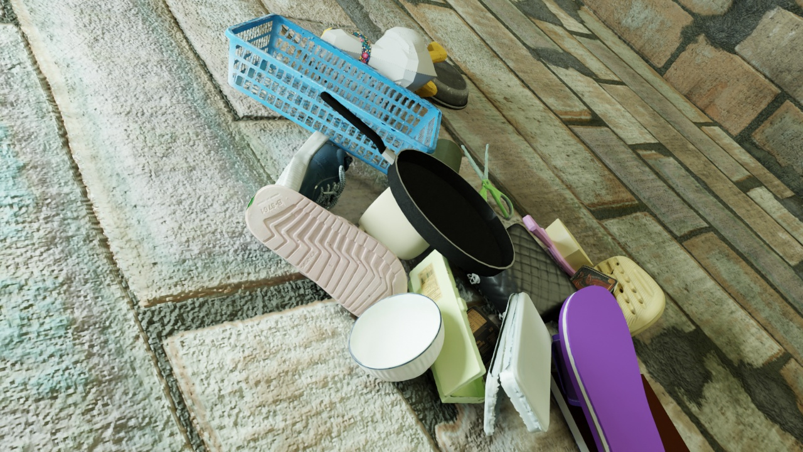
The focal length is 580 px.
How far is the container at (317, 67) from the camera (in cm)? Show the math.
Edges: (225, 30), (434, 150)
Actual span across the line of sight ≈ 41.5 cm
Span in pixels = √((434 − 225)² + (150 − 30)²) = 241 px
Depth = focal length × actual span ÷ span in pixels = 580 × 41.5 ÷ 241 = 99.9 cm
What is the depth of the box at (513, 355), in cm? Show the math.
Edges: (526, 292), (522, 420)
Actual span across the line of sight ≈ 16.1 cm
Span in pixels = √((526 − 522)² + (420 − 292)²) = 128 px
Depth = focal length × actual span ÷ span in pixels = 580 × 16.1 ÷ 128 = 73.0 cm
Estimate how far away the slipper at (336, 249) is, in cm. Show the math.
Edges: (257, 190), (391, 295)
Actual span across the line of sight ≈ 21.9 cm
Span in pixels = √((391 − 257)² + (295 − 190)²) = 170 px
Depth = focal length × actual span ÷ span in pixels = 580 × 21.9 ÷ 170 = 74.7 cm
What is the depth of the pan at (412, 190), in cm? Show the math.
Edges: (324, 92), (504, 271)
Actual span across the line of sight ≈ 35.7 cm
Span in pixels = √((504 − 324)² + (271 − 92)²) = 254 px
Depth = focal length × actual span ÷ span in pixels = 580 × 35.7 ÷ 254 = 81.5 cm
